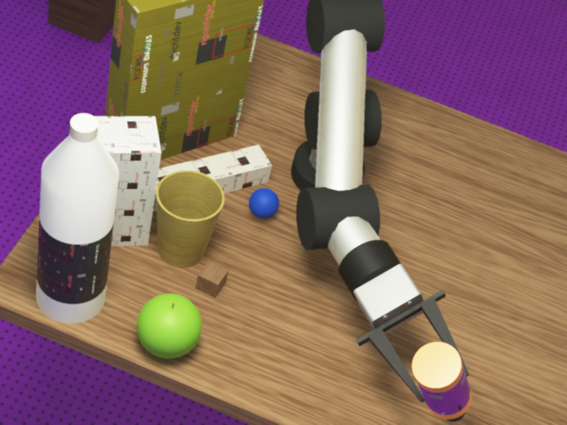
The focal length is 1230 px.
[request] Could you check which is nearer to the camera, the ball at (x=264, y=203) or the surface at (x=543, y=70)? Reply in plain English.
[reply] The ball at (x=264, y=203) is nearer the lens.
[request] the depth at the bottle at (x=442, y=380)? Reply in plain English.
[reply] Its depth is about 1.36 m.
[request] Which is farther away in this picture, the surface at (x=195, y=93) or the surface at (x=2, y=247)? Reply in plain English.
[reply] I think the surface at (x=2, y=247).
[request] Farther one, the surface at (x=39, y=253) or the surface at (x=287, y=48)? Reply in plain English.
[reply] That would be the surface at (x=287, y=48).
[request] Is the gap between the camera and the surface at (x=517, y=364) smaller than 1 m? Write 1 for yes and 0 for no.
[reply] 0
